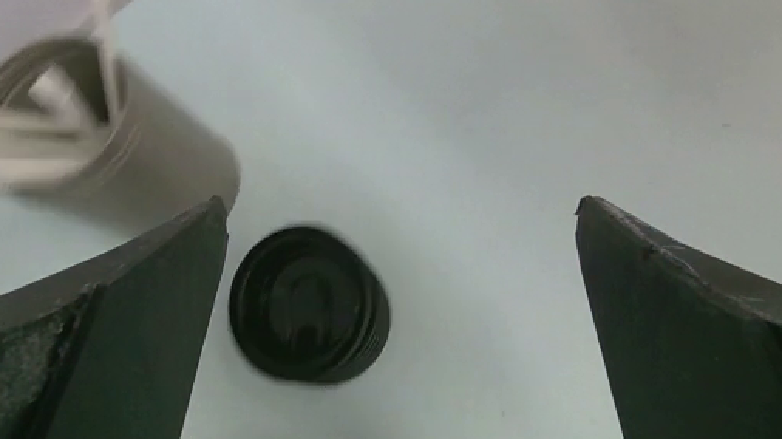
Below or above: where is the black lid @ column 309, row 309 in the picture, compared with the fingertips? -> Below
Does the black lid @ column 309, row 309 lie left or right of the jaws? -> Left
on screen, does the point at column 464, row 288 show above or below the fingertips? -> Below
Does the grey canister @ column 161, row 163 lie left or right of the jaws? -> Left
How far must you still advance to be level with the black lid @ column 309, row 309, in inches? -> 2.9 in
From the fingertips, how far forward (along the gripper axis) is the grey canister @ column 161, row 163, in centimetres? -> 15.4 cm
